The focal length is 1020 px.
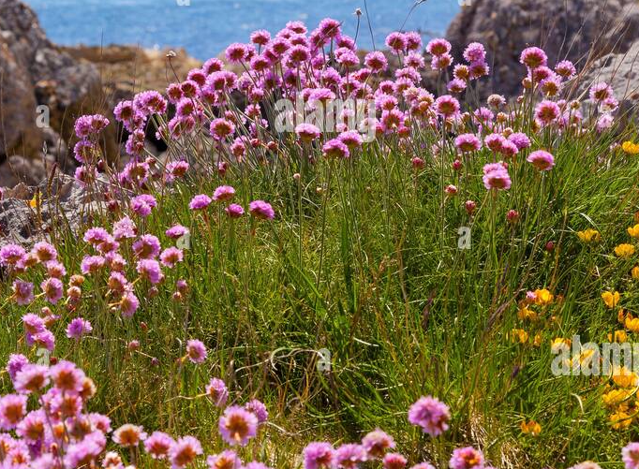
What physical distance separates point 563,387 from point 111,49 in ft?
52.2

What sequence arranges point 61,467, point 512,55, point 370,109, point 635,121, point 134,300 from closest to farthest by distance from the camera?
1. point 61,467
2. point 134,300
3. point 370,109
4. point 635,121
5. point 512,55

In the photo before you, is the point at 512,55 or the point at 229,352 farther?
the point at 512,55

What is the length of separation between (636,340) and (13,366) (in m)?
2.64

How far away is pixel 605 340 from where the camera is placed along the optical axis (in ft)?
14.6

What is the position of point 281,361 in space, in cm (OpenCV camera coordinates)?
(-16, 55, 445)

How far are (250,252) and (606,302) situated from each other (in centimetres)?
162

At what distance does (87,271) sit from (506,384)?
5.47 feet

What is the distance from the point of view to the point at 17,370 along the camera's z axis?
342 centimetres

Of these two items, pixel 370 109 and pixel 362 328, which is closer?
pixel 362 328

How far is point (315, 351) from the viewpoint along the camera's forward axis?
3.85m

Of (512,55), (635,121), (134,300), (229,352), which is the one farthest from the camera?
(512,55)

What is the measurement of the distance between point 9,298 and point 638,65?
6.03 m

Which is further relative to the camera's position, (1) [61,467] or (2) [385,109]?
(2) [385,109]

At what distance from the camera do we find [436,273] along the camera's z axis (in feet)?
15.2

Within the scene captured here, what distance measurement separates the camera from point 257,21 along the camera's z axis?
47.0 meters

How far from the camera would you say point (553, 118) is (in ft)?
15.9

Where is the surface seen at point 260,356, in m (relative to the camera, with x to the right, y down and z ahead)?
(-0.25, 0.51, 4.31)

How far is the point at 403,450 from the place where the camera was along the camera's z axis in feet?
12.8

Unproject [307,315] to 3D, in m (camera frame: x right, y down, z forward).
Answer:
(-0.05, 0.36, 4.55)

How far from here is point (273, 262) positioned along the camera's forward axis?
189 inches

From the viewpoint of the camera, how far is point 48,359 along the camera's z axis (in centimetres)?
377

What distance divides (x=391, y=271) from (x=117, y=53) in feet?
49.6
